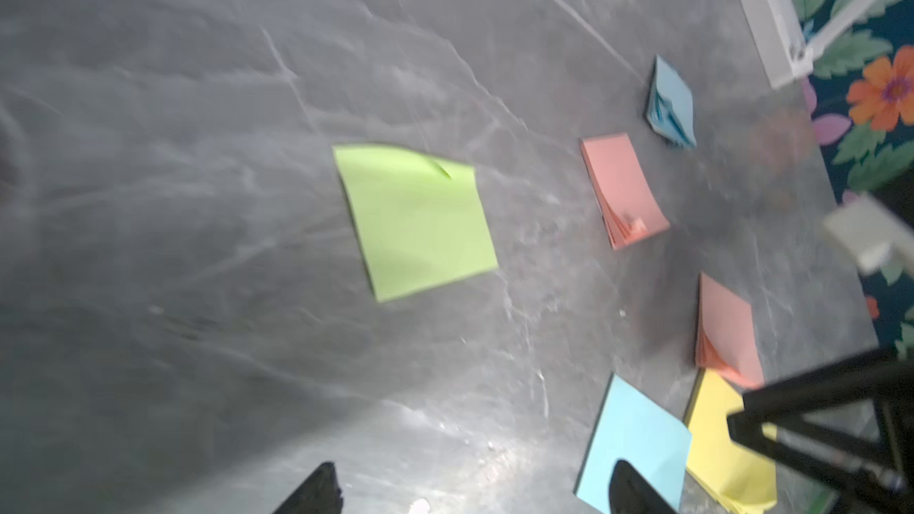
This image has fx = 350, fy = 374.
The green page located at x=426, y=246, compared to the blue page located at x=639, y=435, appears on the left side in the image.
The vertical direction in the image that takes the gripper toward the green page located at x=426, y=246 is up.
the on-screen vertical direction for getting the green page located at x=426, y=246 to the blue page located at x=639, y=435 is down
